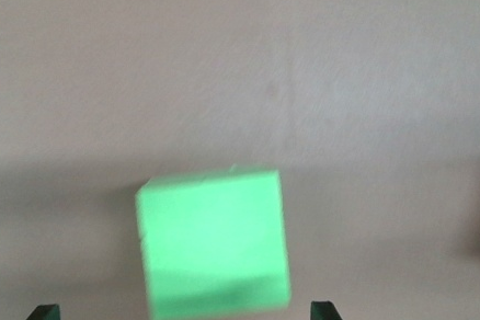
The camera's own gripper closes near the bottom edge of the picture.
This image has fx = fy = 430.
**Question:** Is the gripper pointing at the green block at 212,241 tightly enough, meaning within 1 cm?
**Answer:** No

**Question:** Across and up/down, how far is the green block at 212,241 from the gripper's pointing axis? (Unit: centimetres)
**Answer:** 1.0 cm to the right; 2.0 cm up.

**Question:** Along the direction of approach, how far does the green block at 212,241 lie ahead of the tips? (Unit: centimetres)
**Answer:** About 2.3 cm.

